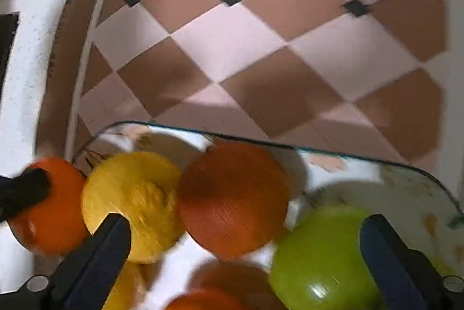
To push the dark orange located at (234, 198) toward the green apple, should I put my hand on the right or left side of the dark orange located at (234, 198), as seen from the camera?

left

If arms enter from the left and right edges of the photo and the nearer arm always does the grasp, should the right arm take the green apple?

yes

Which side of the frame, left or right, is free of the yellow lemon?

right

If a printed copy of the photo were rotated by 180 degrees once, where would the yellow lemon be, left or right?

right

